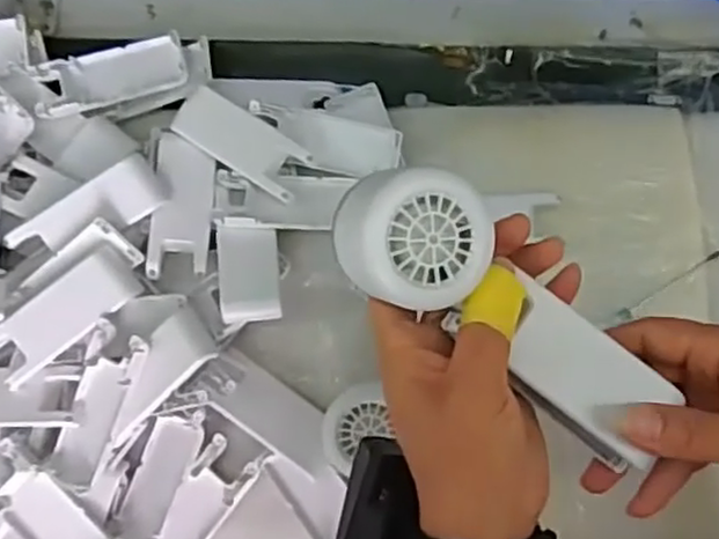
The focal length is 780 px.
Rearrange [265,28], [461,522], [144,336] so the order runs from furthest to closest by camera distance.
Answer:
[265,28]
[144,336]
[461,522]

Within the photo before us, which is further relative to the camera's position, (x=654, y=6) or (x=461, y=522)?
(x=654, y=6)

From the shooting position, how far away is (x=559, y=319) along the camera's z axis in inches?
13.24

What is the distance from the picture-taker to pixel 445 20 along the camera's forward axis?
0.565 metres

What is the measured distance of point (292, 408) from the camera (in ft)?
1.717

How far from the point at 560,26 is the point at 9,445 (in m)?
0.465

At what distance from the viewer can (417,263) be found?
31.0cm

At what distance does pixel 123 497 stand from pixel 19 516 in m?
0.061

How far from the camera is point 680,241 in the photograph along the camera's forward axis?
1.663 feet

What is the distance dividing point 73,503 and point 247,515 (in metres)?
0.106

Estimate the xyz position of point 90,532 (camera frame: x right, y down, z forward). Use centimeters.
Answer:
(-16.4, 16.4, 52.5)

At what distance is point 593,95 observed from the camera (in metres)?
0.539

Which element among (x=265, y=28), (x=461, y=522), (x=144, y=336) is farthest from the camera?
(x=265, y=28)

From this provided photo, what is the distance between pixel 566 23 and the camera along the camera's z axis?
55.0 centimetres

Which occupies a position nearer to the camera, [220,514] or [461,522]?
[461,522]

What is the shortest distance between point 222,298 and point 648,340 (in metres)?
0.281

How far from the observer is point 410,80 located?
0.559 meters

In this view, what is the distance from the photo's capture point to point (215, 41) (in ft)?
1.883

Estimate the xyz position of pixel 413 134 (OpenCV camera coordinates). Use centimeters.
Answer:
(4.1, -9.7, 55.6)

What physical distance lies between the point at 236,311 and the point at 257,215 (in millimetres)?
64

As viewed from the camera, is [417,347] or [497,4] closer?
[417,347]

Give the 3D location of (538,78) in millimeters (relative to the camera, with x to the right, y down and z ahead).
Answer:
(131, -139, 549)

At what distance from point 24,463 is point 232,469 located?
0.127 meters
